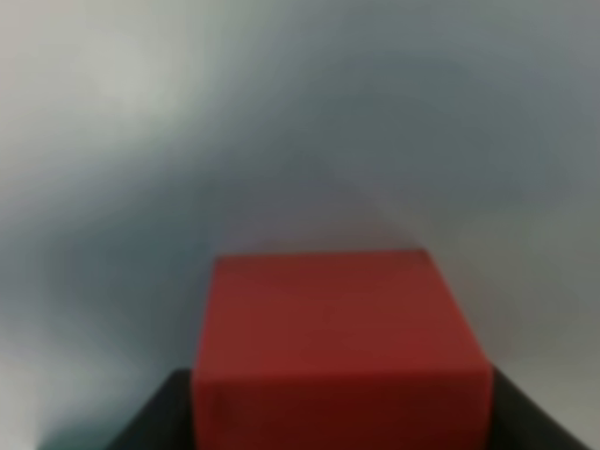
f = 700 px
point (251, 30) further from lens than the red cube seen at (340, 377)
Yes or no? Yes
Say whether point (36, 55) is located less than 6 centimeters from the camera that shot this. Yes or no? No
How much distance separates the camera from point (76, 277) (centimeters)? I'd estimate 13.6 centimeters.
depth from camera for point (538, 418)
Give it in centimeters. About 10.3 centimeters from the camera.
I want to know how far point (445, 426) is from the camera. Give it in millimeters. Somewhere near 103 millimeters.
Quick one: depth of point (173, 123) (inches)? Around 5.0 inches.
